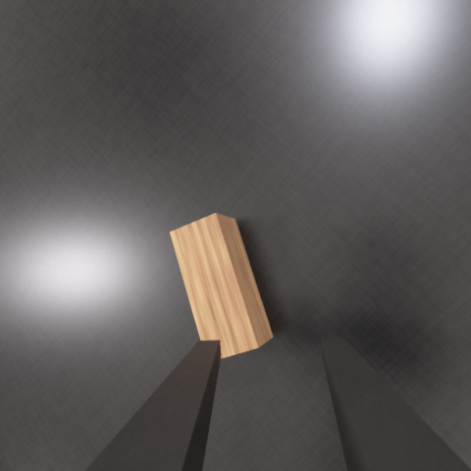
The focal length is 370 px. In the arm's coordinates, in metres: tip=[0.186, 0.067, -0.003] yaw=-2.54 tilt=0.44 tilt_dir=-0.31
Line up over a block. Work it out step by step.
Block: pixel (221, 285)
Spot straight below the gripper: (296, 326)
Offset right in the image: about -0.028 m
Offset up in the image: about 0.021 m
Image right, in the arm's axes = (cos(yaw), sin(yaw)) = (cos(-2.54), sin(-2.54)) = (-0.824, -0.566)
Image up, in the arm's axes = (-sin(yaw), cos(yaw)) = (0.566, -0.824)
Move = offset right * image right + offset up * image up = -0.028 * (-0.824, -0.566) + 0.021 * (0.566, -0.824) = (0.035, -0.001) m
Goal = tip + move = (0.186, 0.067) + (0.035, -0.001) = (0.221, 0.066) m
Length of the move = sqrt(0.035^2 + (-0.001)^2) = 0.035 m
Already lined up (within 0.02 m)? 0.035 >= 0.02, so no
